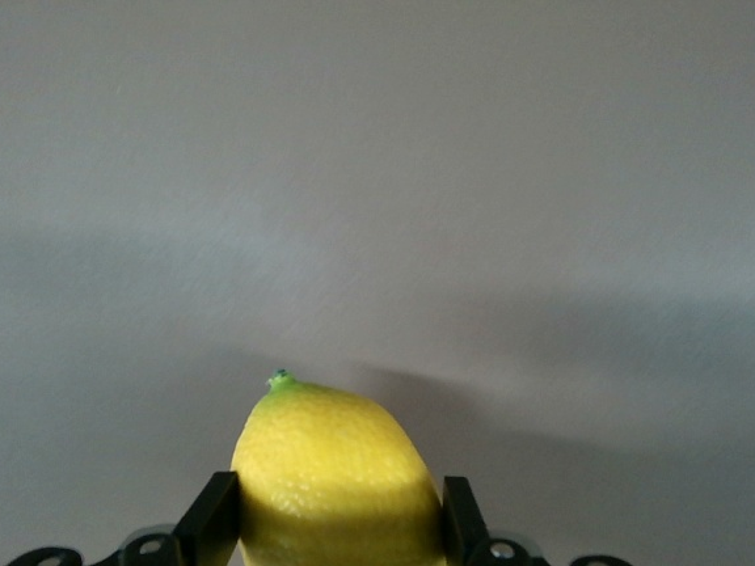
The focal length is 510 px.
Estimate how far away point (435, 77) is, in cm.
22.1
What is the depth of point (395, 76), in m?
0.223
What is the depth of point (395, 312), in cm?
22.9
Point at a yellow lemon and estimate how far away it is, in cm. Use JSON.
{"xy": [334, 498], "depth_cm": 13.9}
